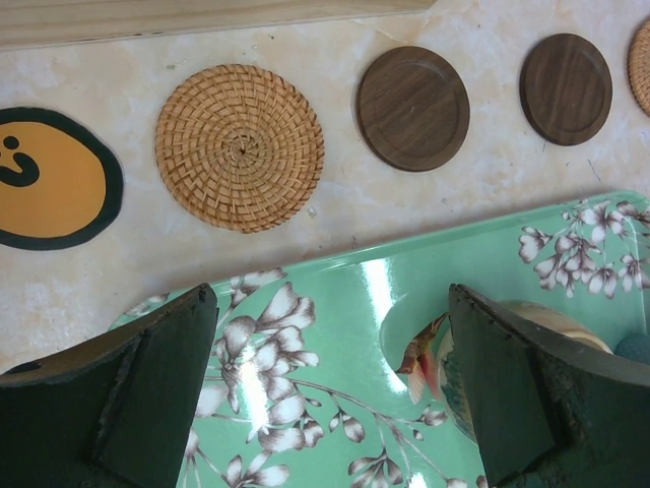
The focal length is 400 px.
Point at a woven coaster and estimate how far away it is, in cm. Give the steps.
Position in the image: (240, 153)
Opposite edges: (159, 120), (320, 174)
Apparent size = sqrt((320 - 159)^2 + (174 - 120)^2) = 170 px
Real size: about 10.6 cm
Depth = focal length * real size / apparent size = 400 * 10.6 / 170 = 24.9 cm
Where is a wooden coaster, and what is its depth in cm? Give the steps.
Position in the image: (411, 96)
Opposite edges: (370, 66), (455, 152)
Apparent size = sqrt((455 - 370)^2 + (152 - 66)^2) = 121 px
Real size: about 8.8 cm
Depth = focal length * real size / apparent size = 400 * 8.8 / 121 = 29.1 cm
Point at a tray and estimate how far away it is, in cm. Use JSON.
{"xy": [317, 412], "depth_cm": 27.7}
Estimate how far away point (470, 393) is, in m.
0.12
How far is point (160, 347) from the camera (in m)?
0.10
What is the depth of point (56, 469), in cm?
6.8
